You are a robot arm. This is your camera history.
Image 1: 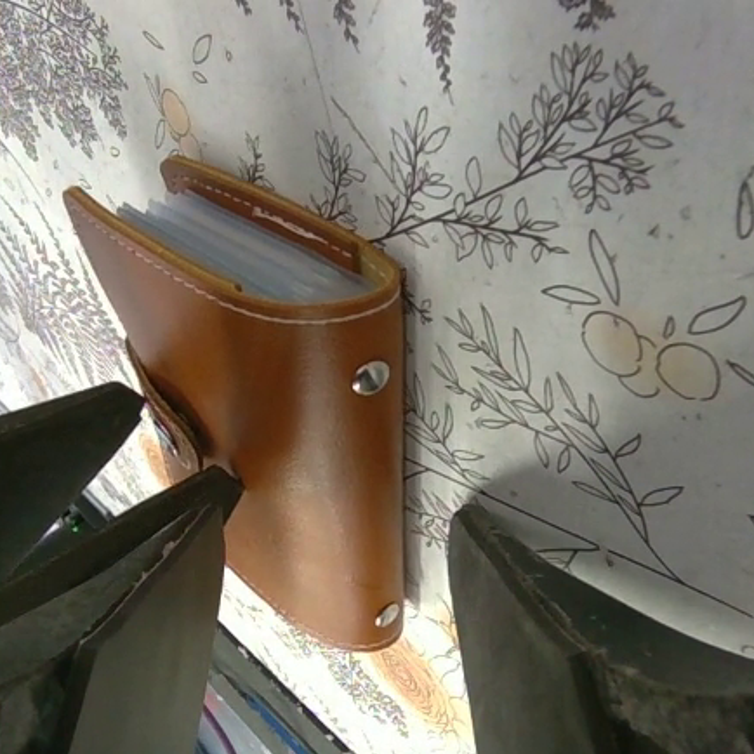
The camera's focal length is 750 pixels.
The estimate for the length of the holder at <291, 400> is 11.4cm.
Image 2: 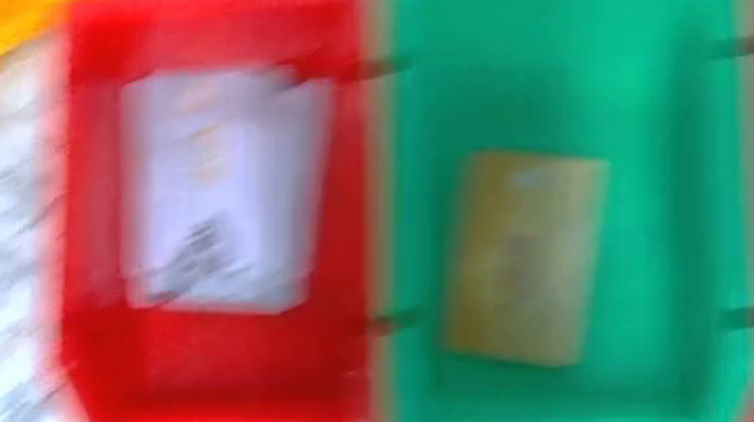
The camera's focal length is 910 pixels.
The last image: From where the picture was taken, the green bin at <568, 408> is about 34.6cm away.
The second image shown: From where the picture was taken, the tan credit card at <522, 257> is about 37.3cm away.
